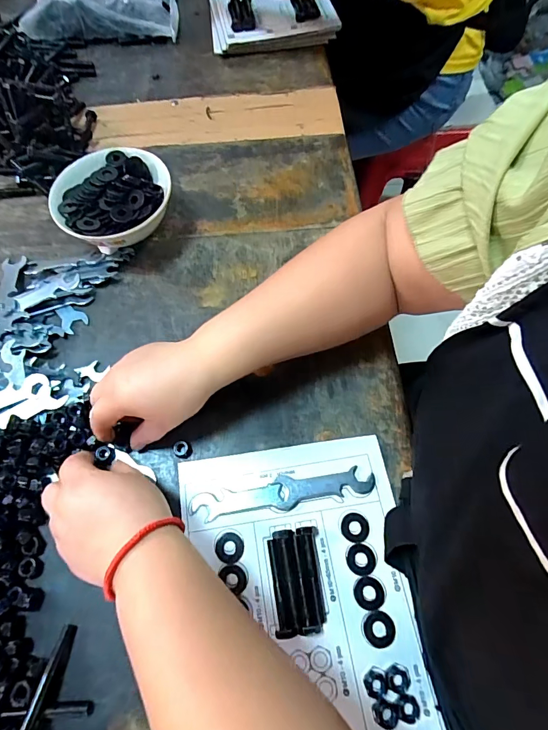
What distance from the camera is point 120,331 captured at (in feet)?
1.43

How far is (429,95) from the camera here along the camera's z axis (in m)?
0.74

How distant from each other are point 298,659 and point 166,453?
0.663 feet

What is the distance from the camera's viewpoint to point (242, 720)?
194mm

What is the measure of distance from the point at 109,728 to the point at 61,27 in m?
0.96

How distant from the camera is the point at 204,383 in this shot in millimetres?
330

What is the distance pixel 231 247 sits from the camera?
47.8 centimetres

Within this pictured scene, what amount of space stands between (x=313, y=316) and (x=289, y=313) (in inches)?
0.83

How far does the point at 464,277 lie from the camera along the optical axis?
279 millimetres

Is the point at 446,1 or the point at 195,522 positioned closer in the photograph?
the point at 195,522

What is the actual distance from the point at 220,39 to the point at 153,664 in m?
0.84

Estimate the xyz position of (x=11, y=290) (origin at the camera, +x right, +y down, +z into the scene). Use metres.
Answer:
(-0.305, -0.086, 0.434)

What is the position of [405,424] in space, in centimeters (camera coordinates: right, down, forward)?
(12.8, 5.8, 39.2)

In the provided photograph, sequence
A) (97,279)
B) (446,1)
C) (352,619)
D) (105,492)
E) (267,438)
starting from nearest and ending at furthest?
(105,492), (352,619), (267,438), (97,279), (446,1)

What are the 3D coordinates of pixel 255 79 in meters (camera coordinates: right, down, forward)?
(-0.031, -0.462, 0.614)

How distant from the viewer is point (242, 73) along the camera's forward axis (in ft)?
2.05

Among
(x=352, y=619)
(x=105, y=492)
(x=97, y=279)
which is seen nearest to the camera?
(x=105, y=492)

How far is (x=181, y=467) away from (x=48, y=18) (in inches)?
31.04

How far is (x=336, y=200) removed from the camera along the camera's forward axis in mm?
503

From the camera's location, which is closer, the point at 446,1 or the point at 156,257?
the point at 156,257

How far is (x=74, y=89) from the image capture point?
0.60 m

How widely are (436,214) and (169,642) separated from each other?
318 millimetres

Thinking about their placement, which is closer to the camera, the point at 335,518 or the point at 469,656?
the point at 469,656
